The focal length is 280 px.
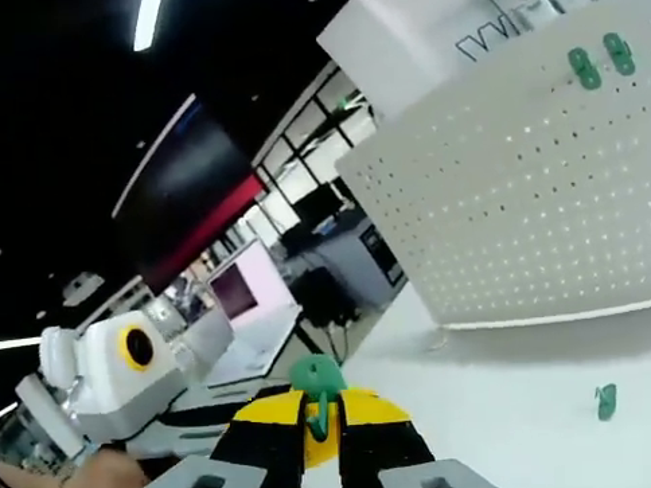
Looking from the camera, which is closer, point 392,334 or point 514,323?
point 514,323

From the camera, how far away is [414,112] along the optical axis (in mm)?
318

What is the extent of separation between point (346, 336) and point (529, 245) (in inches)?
97.38

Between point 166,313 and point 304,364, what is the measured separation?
570.8cm

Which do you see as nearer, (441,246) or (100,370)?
(100,370)

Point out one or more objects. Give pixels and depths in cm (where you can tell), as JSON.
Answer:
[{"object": "white desk", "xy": [518, 438], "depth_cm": 21.6}, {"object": "green hook assembly", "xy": [318, 385], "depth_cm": 11.2}, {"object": "loose hook", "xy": [607, 399]}]

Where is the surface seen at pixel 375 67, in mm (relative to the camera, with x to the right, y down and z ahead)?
(495, -1733, 2379)

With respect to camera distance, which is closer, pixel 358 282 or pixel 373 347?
pixel 373 347

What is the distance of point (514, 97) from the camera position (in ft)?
0.738

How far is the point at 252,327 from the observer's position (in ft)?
2.913

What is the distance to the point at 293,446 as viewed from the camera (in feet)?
0.209

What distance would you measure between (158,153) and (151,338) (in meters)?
0.723

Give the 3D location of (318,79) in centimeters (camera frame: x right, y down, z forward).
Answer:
(-9.7, -234.4, 358.1)

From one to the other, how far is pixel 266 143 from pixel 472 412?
5.254m

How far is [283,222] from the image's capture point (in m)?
5.768

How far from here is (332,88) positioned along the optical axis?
359.8 cm

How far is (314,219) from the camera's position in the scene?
3.170m

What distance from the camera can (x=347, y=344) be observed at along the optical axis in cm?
249.0
